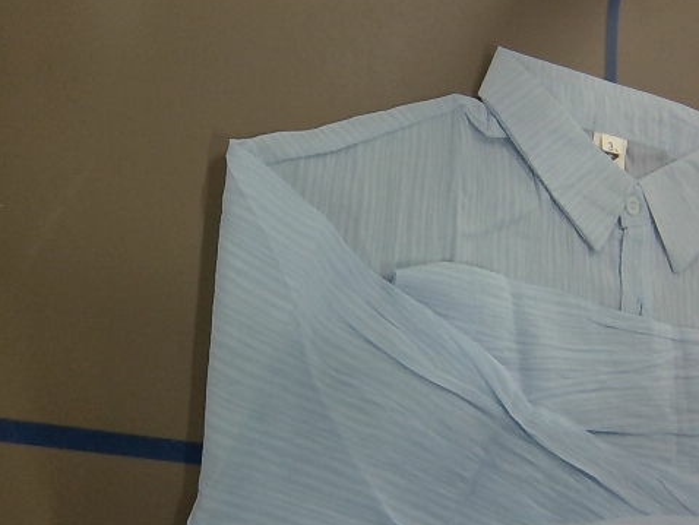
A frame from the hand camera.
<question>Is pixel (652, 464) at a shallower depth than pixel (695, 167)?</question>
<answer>yes</answer>
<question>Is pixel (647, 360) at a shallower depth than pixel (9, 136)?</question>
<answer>no</answer>
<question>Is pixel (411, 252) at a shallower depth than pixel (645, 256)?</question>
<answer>yes</answer>
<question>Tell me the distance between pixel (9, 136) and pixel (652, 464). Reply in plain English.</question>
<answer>My estimate is 15.6 in.</answer>
